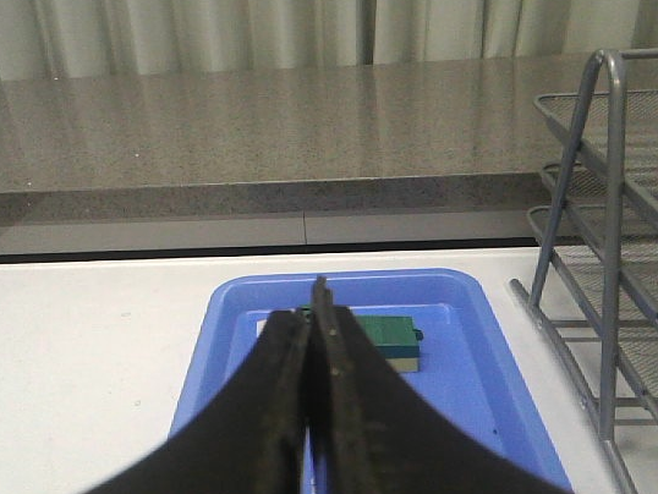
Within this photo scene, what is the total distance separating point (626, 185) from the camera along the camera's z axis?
1.280 ft

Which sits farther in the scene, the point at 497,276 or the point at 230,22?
the point at 230,22

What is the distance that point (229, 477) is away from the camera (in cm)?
6.7

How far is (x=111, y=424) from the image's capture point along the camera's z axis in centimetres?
49.5

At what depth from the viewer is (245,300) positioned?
0.614 m

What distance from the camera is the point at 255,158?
762 mm

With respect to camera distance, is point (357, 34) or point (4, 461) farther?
point (357, 34)

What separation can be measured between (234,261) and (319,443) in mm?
634

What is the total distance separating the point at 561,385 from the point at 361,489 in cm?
49.4

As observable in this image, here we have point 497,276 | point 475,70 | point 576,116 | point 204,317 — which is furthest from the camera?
point 475,70

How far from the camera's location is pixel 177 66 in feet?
4.319

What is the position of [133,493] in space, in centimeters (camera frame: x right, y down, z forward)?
(-2.0, 2.5, 6.4)

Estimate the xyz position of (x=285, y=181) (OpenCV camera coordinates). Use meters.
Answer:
(-0.050, -0.076, 0.688)

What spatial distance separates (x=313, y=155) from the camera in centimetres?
76.1

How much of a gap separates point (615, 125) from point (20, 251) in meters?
0.673

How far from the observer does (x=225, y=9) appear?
1.227 m

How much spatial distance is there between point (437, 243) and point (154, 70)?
851mm

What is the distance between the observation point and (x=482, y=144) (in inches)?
30.24

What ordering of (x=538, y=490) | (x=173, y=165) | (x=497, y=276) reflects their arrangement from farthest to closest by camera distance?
(x=173, y=165) → (x=497, y=276) → (x=538, y=490)

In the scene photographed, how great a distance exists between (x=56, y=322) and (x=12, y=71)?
885 mm

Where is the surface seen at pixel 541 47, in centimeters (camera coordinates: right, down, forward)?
(44.5, -42.0, 125.9)

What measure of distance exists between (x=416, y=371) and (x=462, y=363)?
0.042 m

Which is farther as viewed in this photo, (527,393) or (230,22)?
(230,22)
